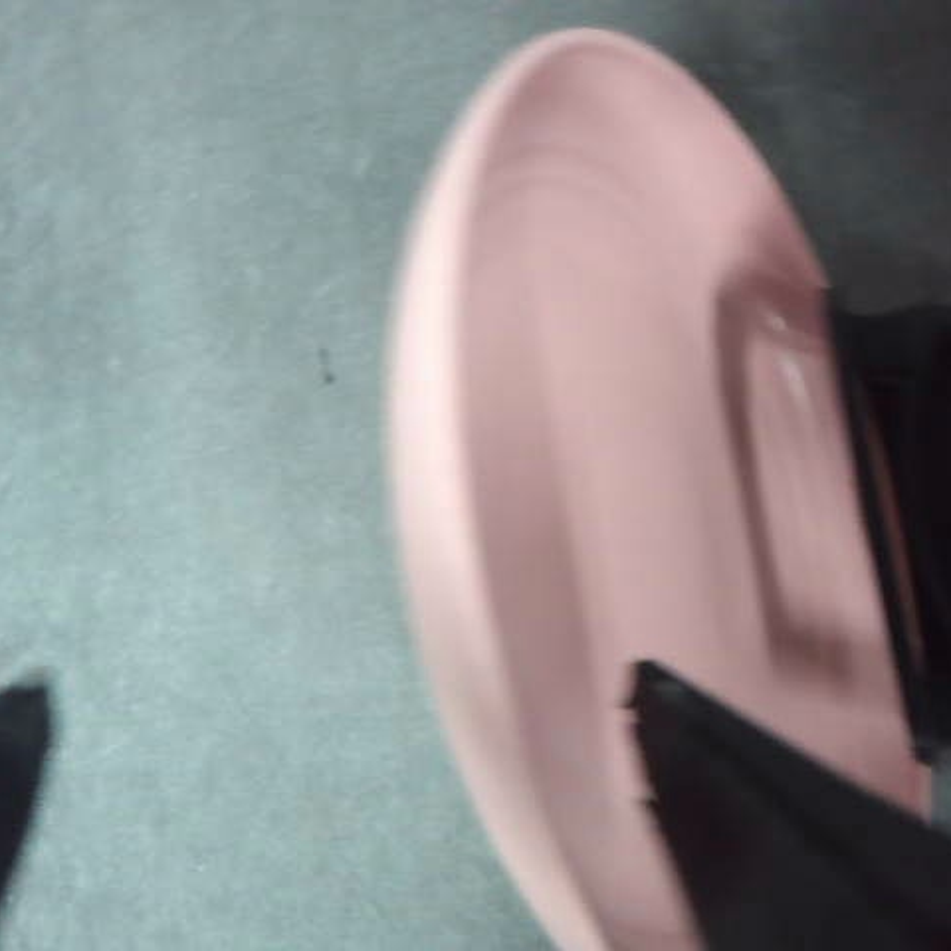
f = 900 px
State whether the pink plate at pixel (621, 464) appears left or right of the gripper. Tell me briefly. That's right.
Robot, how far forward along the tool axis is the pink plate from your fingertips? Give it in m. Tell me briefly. 0.103 metres forward.
